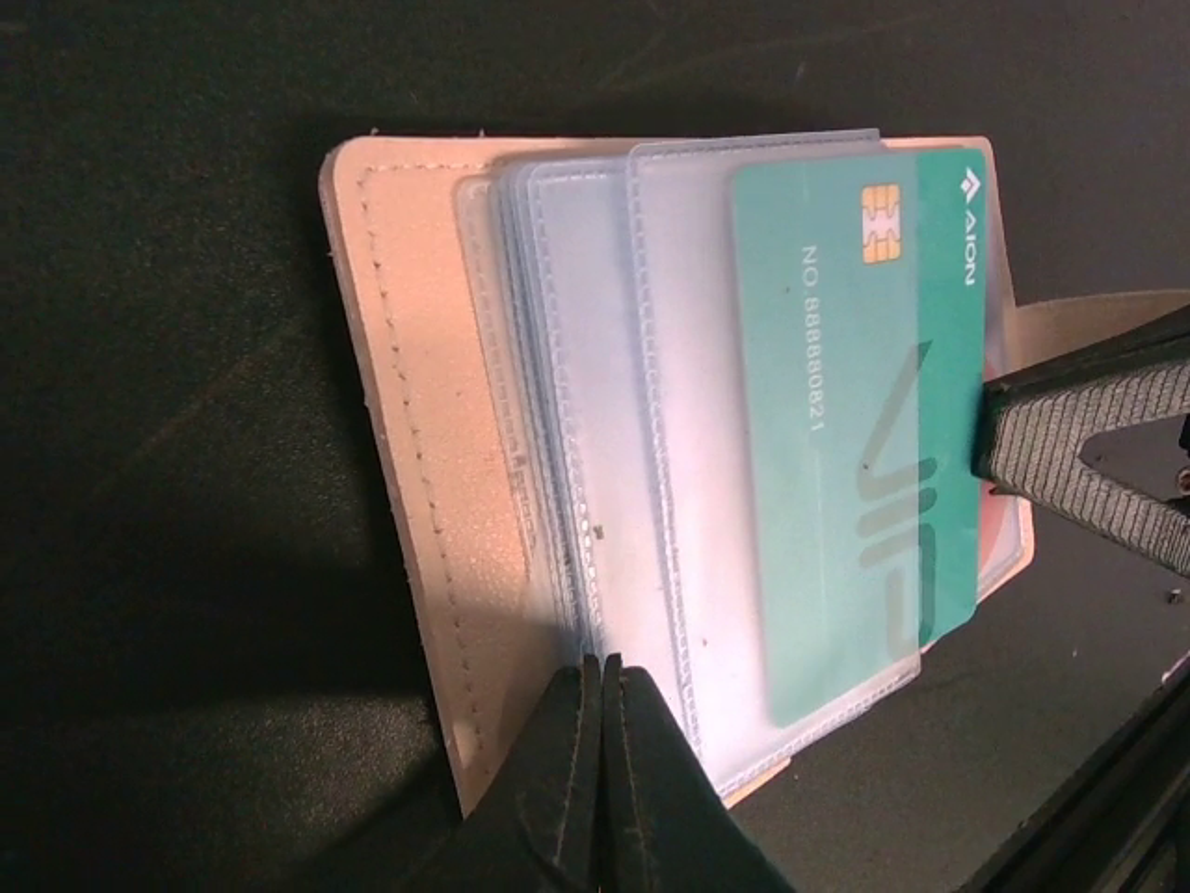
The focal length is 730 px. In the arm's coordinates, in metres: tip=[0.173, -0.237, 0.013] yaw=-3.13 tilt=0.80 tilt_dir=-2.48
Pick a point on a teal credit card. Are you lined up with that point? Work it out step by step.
Teal credit card: pixel (861, 252)
Going straight down, the gripper lands at: (562, 688)
Gap right in the image ≈ 0.039 m
Gap up in the image ≈ 0.063 m
Image right, in the arm's axes = (cos(yaw), sin(yaw)) = (cos(-3.13), sin(-3.13)) = (-1.000, -0.012)
Image up, in the arm's axes = (-sin(yaw), cos(yaw)) = (0.012, -1.000)
Move = gap right · image right + gap up · image up = 0.039 · (-1.000, -0.012) + 0.063 · (0.012, -1.000) = (-0.038, -0.063) m
Target = tip + move = (0.173, -0.237) + (-0.038, -0.063) = (0.135, -0.300) m
Length of the move = √((-0.038)² + (-0.063)²) = 0.074 m
Lined up (within 0.02 m)? 0.074 ≥ 0.02, so no
